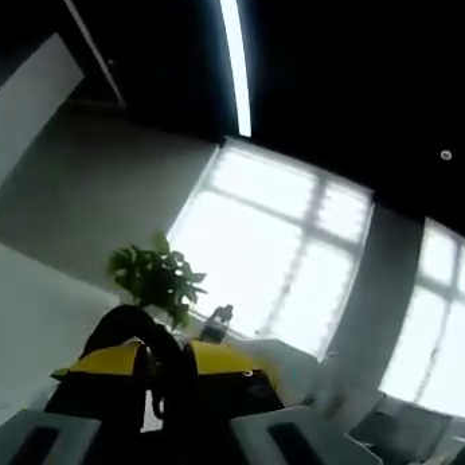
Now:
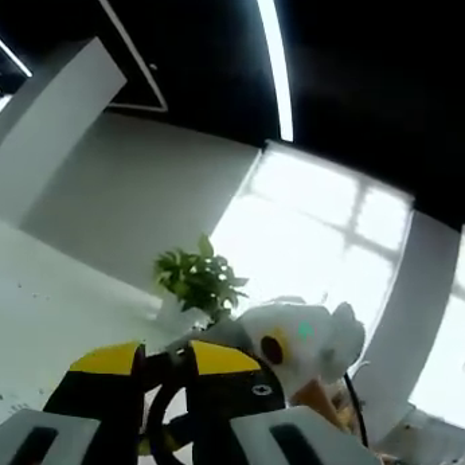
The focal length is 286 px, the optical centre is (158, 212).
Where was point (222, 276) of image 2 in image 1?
[178, 272]
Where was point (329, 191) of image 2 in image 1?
[288, 186]
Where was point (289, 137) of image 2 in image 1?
[247, 133]
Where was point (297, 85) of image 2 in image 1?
[257, 83]
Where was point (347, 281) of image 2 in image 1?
[306, 274]
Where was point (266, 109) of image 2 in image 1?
[224, 106]
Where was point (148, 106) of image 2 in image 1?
[105, 102]
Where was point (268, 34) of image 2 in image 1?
[228, 31]
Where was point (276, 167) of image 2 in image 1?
[233, 163]
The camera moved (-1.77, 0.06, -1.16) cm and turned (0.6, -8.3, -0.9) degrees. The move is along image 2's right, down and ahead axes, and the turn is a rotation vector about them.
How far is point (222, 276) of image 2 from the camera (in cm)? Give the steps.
Match in image 1: (178, 272)
Lens distortion: small
With the camera's turn undone = (178, 272) rotated by (-0.6, 8.3, 0.9) degrees = (219, 277)
Disparity in x = 219 − 222 = -3 px, too small to triangulate
Estimated depth ≈ 99.4 cm
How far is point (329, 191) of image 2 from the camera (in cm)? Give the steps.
Match in image 1: (288, 186)
Lens distortion: too large to triangulate
Estimated depth ≈ 238.2 cm
